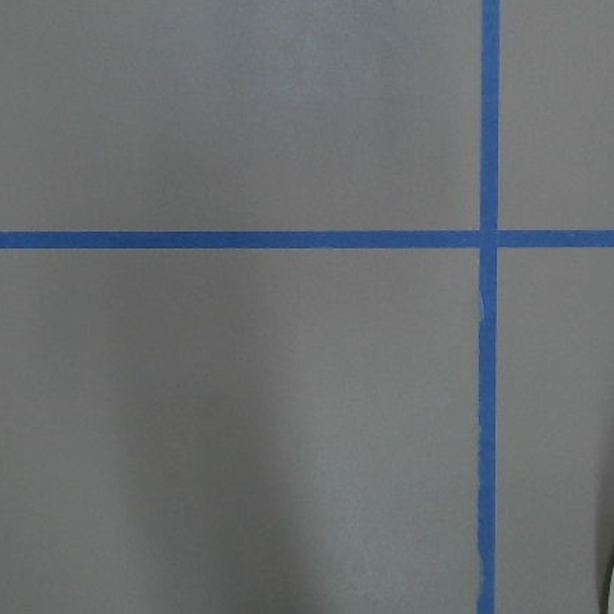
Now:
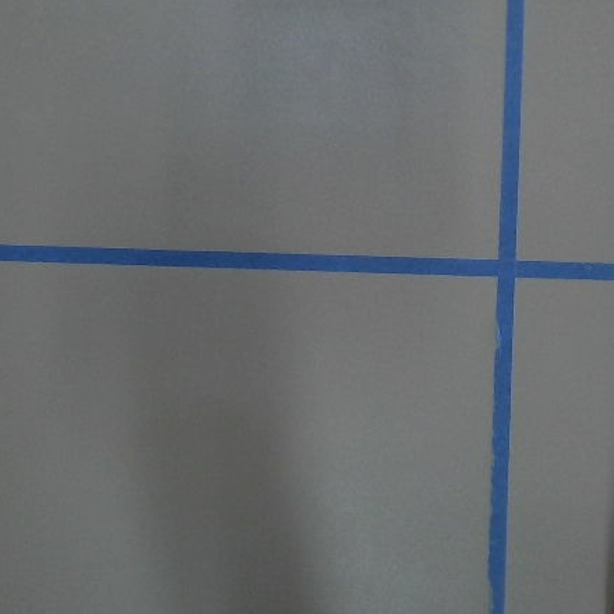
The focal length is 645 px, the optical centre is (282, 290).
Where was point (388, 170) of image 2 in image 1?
[366, 143]
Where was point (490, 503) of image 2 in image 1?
[478, 475]
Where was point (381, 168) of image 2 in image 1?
[359, 140]
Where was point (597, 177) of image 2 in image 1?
[579, 143]
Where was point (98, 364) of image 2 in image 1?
[78, 350]
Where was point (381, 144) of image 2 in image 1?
[358, 116]
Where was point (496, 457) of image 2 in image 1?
[482, 429]
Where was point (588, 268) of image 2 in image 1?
[571, 236]
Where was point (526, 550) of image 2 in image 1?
[516, 521]
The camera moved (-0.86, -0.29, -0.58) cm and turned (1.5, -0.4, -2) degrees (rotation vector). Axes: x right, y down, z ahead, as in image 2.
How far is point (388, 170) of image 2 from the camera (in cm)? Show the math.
Same point in image 1: (366, 143)
Lens distortion: small
Without the rotation = (366, 143) rotated by (-1.5, 0.4, 2) degrees = (375, 164)
Parallax in x = 375 - 388 = -13 px
Pixels from centre = 375 - 282 = 93 px
Depth = (focal length · move right - pixels from centre · move ahead) / parallax = (645 · (-0.86) - 93 · (-0.58)) / (-13) = (-554.7 - (-53.94)) / (-13) = -500.76 / (-13) = 38.5 cm
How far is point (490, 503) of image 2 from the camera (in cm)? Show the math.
Same point in image 1: (478, 475)
Lens distortion: small
Without the rotation = (478, 475) rotated by (-1.5, 0.4, 2) degrees = (478, 501)
Parallax in x = 478 - 490 = -12 px
Pixels from centre = 478 - 282 = 196 px
Depth = (focal length · move right - pixels from centre · move ahead) / parallax = (645 · (-0.86) - 196 · (-0.58)) / (-12) = (-554.7 - (-113.68)) / (-12) = -441.02 / (-12) = 36.8 cm
